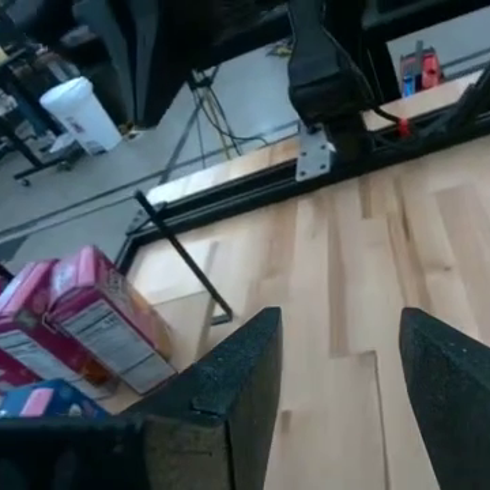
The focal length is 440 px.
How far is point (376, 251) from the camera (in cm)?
47.9
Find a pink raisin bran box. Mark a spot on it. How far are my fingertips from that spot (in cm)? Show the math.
Where the fingertips would meet: at (342, 326), depth ≈ 11.0 cm
Pink raisin bran box: at (100, 311), depth ≈ 33.7 cm
Ahead = object depth - fingertip depth = 33.7 - 11.0 = 22.7 cm
Right of the fingertips ≈ -16.5 cm
Down from the fingertips ≈ 2.8 cm
Straight-line distance = √(ahead² + right² + down²) = √(22.7² + (-16.5)² + 2.8²) = 28.2 cm
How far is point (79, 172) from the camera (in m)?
3.817
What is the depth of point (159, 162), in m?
3.272
